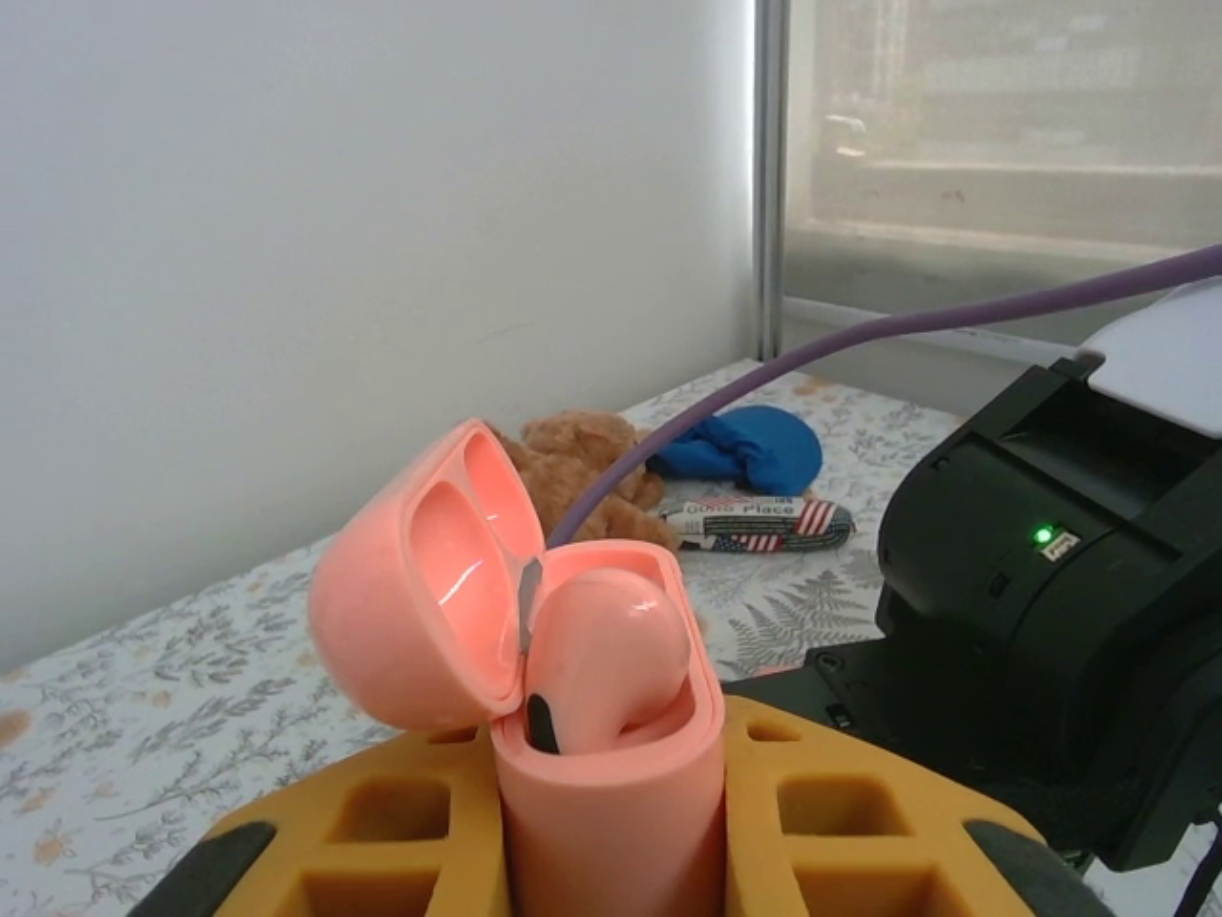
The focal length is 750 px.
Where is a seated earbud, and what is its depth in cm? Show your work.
Position in the image: (608, 658)
Edges: (527, 661), (688, 661)
Size in pixels = 688 - 527 = 161 px
True size ≈ 1.5 cm
Depth = focal length · true size / size in pixels = 750 · 1.5 / 161 = 7.0 cm
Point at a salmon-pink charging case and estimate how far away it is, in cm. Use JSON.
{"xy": [422, 591], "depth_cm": 5.9}
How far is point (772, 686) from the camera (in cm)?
18.7
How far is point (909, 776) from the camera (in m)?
0.068
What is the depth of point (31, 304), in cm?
55.2
